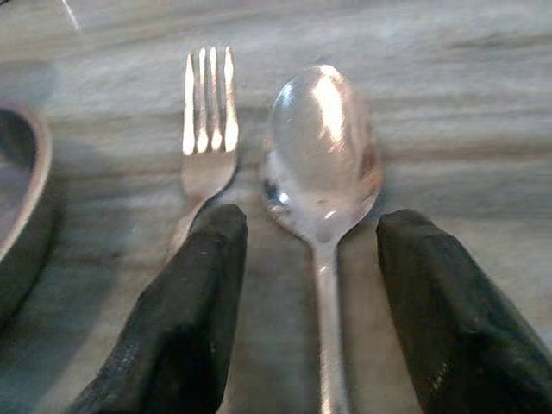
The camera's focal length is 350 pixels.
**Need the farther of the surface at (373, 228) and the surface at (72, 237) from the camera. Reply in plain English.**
Depth comparison of the surface at (373, 228) and the surface at (72, 237): the farther is the surface at (72, 237).

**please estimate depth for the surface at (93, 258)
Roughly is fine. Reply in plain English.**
The distance between the lens and the surface at (93, 258) is 119 mm.

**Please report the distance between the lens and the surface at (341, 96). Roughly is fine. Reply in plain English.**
Relative to the camera, the surface at (341, 96) sits at a depth of 121 mm.

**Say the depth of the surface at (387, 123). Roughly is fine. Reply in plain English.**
The surface at (387, 123) appears at a camera distance of 136 mm.

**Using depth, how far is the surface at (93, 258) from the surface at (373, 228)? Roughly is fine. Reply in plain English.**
Between the surface at (93, 258) and the surface at (373, 228), the distance is 93 mm.

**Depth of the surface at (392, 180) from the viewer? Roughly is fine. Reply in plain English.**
Along the camera's viewing axis, the surface at (392, 180) is 117 mm out.

